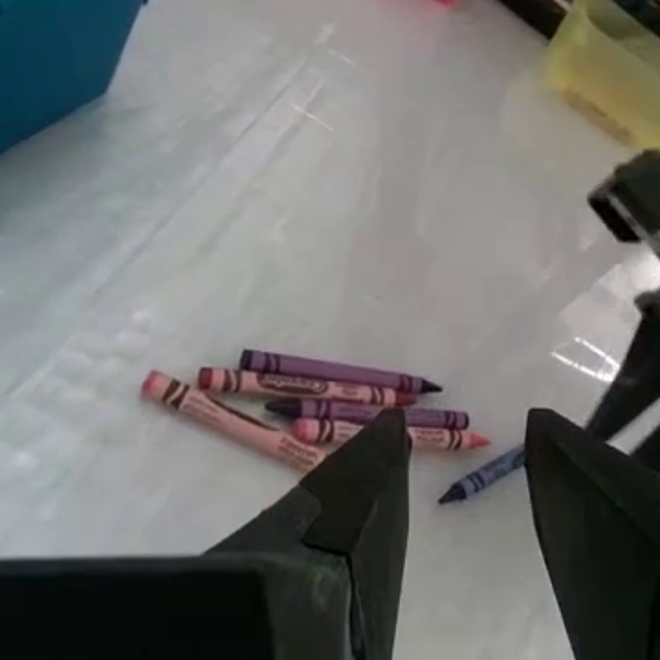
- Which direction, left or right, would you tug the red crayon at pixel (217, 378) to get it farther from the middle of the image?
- left
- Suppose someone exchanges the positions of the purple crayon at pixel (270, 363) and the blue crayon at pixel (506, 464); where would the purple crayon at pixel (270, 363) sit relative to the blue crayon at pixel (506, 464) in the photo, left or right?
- right
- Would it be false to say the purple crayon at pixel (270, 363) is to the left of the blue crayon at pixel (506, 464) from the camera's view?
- no
